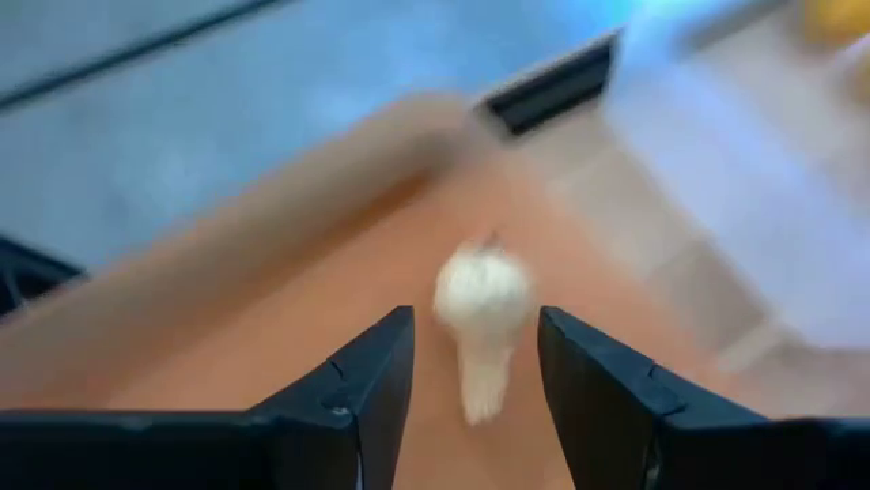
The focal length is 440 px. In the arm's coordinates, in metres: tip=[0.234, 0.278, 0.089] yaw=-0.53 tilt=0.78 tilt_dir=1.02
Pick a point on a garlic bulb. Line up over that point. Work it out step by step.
Garlic bulb: at (483, 306)
Spot straight below the gripper: (460, 376)
Error right in the image ~ 0.008 m
Error up in the image ~ 0.023 m
Image right, in the arm's axes = (cos(yaw), sin(yaw)) = (cos(-0.53), sin(-0.53)) = (0.863, -0.506)
Image up, in the arm's axes = (-sin(yaw), cos(yaw)) = (0.506, 0.863)
Move = error right * image right + error up * image up = 0.008 * (0.863, -0.506) + 0.023 * (0.506, 0.863) = (0.019, 0.016) m
New position = tip + move = (0.234, 0.278) + (0.019, 0.016) = (0.253, 0.294) m
Length of the move = sqrt(0.019**2 + 0.016**2) = 0.025 m
Already lined up (within 0.02 m)? 0.025 >= 0.02, so no
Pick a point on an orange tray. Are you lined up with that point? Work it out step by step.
Orange tray: at (273, 342)
Spot straight below the gripper: (460, 376)
Error right in the image ~ -0.082 m
Error up in the image ~ 0.016 m
Image right, in the arm's axes = (cos(yaw), sin(yaw)) = (cos(-0.53), sin(-0.53)) = (0.863, -0.506)
Image up, in the arm's axes = (-sin(yaw), cos(yaw)) = (0.506, 0.863)
Move = error right * image right + error up * image up = -0.082 * (0.863, -0.506) + 0.016 * (0.506, 0.863) = (-0.063, 0.055) m
New position = tip + move = (0.234, 0.278) + (-0.063, 0.055) = (0.171, 0.333) m
Length of the move = sqrt((-0.063)**2 + 0.055**2) = 0.084 m
Lined up (within 0.02 m)? 0.084 >= 0.02, so no
